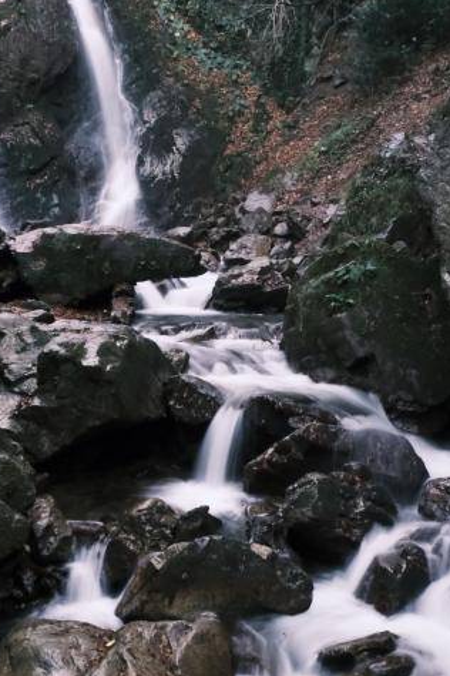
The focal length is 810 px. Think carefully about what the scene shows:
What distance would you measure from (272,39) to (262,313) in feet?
30.2

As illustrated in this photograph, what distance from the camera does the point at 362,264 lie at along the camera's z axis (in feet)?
27.9

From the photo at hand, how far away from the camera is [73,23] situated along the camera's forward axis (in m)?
18.7

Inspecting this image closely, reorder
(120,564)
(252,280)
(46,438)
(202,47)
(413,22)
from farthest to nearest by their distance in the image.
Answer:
(202,47)
(413,22)
(252,280)
(46,438)
(120,564)

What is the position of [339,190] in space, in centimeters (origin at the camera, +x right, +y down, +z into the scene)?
(205, -263, 1465)

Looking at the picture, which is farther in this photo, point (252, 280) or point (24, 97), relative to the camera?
point (24, 97)

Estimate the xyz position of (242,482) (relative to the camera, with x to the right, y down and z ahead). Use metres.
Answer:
(0.16, 1.33, 7.35)

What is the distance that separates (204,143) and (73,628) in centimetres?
1400

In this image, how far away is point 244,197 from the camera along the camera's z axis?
1642cm

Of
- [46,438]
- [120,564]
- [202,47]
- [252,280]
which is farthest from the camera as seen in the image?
[202,47]

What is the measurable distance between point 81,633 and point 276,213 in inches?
429

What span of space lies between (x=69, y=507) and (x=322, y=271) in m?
3.83

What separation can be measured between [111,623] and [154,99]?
48.2 feet

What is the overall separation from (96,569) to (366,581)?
2017 millimetres

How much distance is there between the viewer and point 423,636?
5304 mm

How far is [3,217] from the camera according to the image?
53.3ft

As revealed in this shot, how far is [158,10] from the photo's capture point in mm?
19424

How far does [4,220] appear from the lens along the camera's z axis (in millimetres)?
16216

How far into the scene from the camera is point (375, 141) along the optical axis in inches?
584

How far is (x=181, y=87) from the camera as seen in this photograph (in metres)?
18.3

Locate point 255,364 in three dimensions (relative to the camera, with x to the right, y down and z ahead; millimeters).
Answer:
(353, 311, 9336)

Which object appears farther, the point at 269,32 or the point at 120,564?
the point at 269,32

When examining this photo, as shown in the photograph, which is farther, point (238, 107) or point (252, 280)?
point (238, 107)
